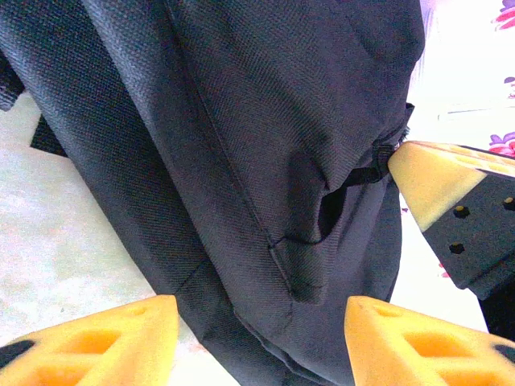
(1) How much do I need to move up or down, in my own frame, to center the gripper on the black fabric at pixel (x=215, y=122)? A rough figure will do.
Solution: 39 millimetres up
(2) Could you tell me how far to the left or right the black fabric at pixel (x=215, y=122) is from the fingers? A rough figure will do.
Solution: 17 millimetres left
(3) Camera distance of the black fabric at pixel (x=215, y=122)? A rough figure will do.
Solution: Approx. 114 millimetres
